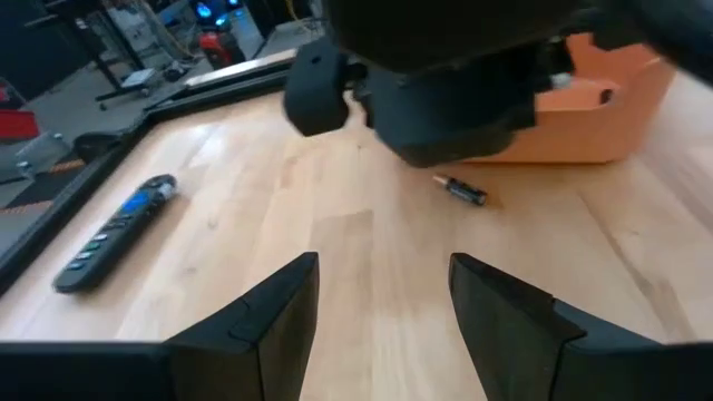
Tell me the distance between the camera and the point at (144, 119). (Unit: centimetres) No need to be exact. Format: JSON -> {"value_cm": 53}
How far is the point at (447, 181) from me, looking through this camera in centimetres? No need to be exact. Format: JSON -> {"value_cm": 27}
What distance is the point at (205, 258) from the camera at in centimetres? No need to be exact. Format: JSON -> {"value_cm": 29}
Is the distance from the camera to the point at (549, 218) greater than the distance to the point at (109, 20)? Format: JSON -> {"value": false}
